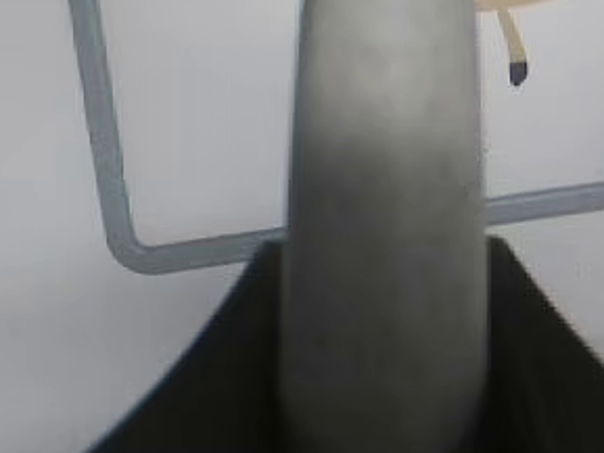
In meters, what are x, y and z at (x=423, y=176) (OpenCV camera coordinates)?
(0.010, -0.004, 0.083)

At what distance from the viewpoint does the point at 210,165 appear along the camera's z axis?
0.947ft

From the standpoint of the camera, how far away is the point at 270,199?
0.947 feet

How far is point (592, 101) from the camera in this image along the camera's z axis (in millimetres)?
276

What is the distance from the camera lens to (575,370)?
88 millimetres

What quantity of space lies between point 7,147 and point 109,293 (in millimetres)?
50

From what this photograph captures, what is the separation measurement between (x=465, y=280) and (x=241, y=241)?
20.7cm

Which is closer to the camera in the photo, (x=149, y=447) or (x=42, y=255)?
(x=149, y=447)

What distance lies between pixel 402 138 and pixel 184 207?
8.35 inches

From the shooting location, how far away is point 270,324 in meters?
0.098

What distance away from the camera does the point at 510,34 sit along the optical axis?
275 millimetres

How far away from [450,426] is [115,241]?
21.8 centimetres

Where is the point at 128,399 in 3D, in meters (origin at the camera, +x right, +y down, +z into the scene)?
(-0.049, 0.049, 0.308)

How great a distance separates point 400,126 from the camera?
0.272 ft

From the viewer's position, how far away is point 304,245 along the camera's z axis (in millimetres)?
87

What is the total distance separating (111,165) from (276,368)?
208mm

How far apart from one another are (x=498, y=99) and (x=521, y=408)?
8.03 inches

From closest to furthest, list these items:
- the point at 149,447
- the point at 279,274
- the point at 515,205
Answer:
the point at 149,447
the point at 279,274
the point at 515,205

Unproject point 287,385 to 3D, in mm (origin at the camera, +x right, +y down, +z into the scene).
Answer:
(-1, 14, 92)

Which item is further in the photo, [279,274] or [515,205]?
[515,205]

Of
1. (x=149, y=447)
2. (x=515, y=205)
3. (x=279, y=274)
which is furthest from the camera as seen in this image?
(x=515, y=205)

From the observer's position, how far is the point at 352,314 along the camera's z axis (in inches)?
3.32
